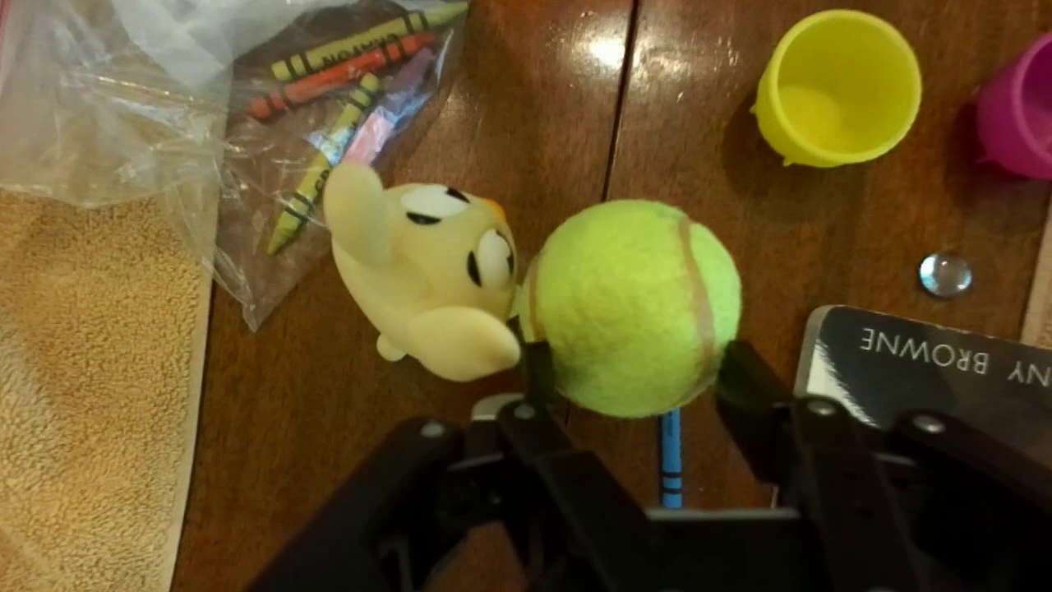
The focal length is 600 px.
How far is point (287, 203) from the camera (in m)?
0.246
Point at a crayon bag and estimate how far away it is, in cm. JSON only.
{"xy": [271, 164], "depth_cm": 24.5}
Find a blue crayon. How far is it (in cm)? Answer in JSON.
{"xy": [671, 469], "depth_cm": 25.0}
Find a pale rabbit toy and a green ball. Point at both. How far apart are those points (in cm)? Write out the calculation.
Pale rabbit toy: pixel (426, 262), depth ≈ 15.9 cm
Green ball: pixel (636, 304), depth ≈ 14.7 cm
Gap across the image ≈ 5.4 cm
Depth gap = 15.9 - 14.7 = 1.2 cm
Distance = sqrt(gap across the image^2 + depth gap^2) = sqrt(5.4^2 + 1.2^2) = 5.5 cm
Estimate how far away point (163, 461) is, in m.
0.242
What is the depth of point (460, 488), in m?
0.115
